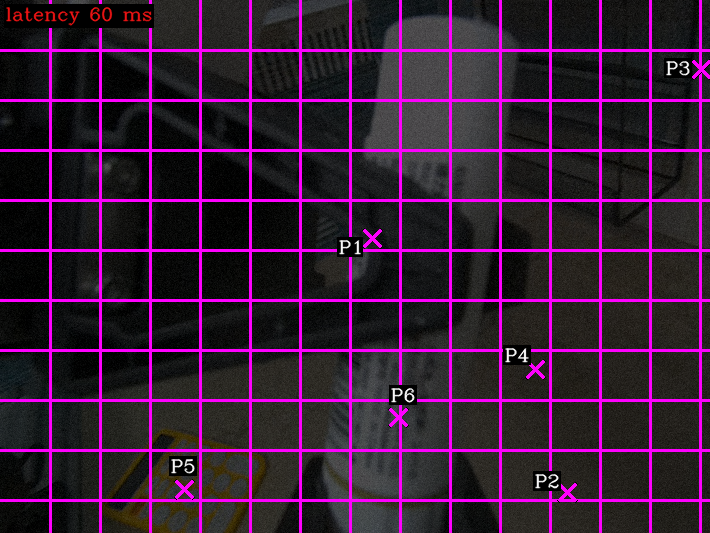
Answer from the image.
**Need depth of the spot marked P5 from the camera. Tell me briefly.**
Close to 444 millimeters.

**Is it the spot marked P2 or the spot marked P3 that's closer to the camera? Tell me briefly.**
That would be the spot marked P2.

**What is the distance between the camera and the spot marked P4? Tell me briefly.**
It's about 460 millimeters away.

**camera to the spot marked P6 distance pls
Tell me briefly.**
Around 75 millimeters.

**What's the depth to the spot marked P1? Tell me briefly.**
Looks like 67 millimeters.

